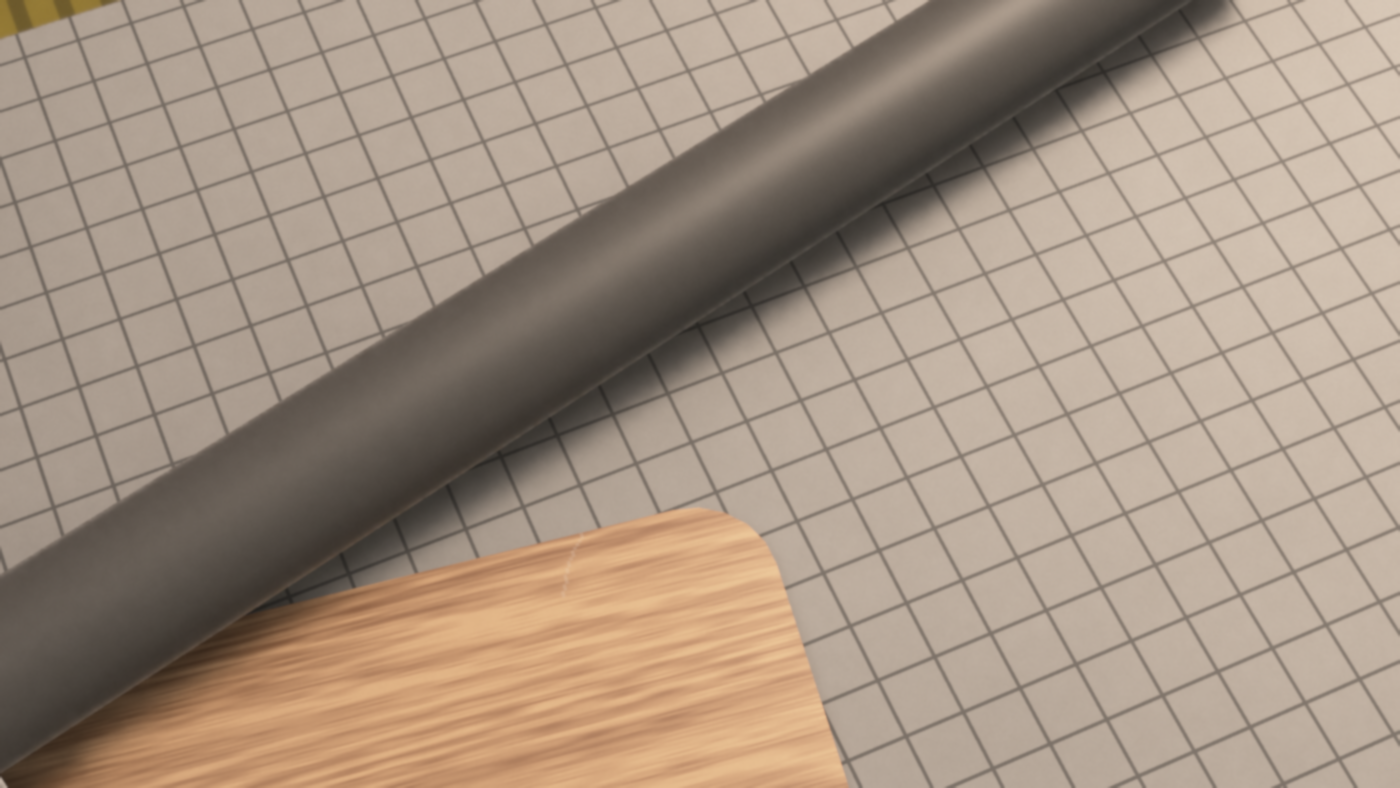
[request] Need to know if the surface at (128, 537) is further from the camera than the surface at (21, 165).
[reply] no
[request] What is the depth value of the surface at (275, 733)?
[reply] From the look of it, the surface at (275, 733) is 333 mm from the camera.
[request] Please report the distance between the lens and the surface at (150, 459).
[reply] The surface at (150, 459) lies at roughly 356 mm from the camera.
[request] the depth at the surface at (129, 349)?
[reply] From the viewpoint of this photo, the surface at (129, 349) is 366 mm away.
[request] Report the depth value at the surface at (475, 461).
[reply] In this image, the depth of the surface at (475, 461) is roughly 344 mm.
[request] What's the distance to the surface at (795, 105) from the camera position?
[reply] Seen from the camera, the surface at (795, 105) lies at a depth of 361 mm.
